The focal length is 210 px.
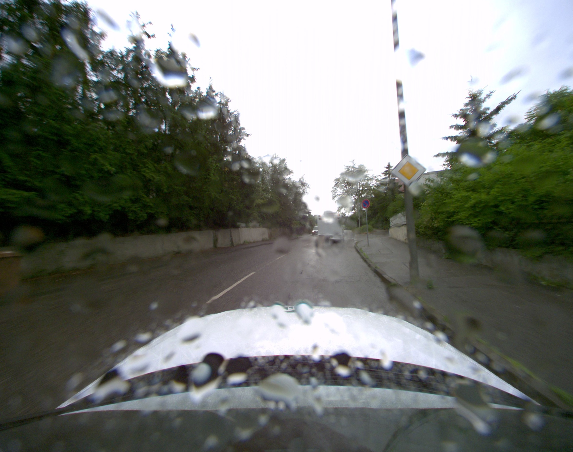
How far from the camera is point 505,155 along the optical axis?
6888 mm

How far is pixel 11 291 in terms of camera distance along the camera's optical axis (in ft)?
15.3

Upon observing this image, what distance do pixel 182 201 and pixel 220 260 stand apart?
3.37 meters

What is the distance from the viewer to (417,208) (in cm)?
1252

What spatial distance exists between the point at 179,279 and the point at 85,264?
161 inches

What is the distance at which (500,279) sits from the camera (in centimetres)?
493

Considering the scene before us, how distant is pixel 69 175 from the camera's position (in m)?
6.19

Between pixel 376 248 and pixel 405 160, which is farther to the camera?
pixel 376 248

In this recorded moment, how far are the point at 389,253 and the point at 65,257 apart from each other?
40.5 ft

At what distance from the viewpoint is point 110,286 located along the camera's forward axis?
5.83m

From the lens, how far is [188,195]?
12.9 metres

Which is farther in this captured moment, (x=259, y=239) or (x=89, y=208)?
(x=259, y=239)

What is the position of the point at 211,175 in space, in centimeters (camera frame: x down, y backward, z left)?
(-259, -1129, 416)

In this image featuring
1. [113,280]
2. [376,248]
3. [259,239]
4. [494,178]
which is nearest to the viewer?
[494,178]

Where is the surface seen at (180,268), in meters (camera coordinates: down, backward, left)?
(1.70, -8.41, 4.29)

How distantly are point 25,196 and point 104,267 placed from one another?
3.73 meters

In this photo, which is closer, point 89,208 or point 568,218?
point 568,218

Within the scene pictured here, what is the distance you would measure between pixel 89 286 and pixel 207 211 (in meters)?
8.65

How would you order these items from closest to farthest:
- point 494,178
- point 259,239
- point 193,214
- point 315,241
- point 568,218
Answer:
1. point 568,218
2. point 494,178
3. point 193,214
4. point 315,241
5. point 259,239

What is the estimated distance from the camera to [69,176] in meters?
6.19

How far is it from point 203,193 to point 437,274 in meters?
10.6

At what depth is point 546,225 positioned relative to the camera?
4.47m

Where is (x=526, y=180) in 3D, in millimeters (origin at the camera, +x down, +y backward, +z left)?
(-1110, -5416, -5973)
